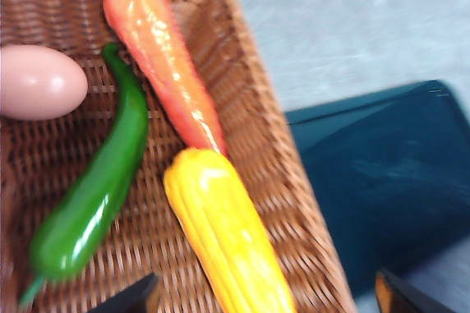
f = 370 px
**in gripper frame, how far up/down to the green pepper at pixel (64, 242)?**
down by 2.4cm

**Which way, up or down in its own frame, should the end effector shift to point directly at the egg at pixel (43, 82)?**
up

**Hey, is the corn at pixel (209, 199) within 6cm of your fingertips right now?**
no

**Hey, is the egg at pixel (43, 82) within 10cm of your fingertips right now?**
no

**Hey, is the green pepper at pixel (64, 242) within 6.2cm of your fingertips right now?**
no

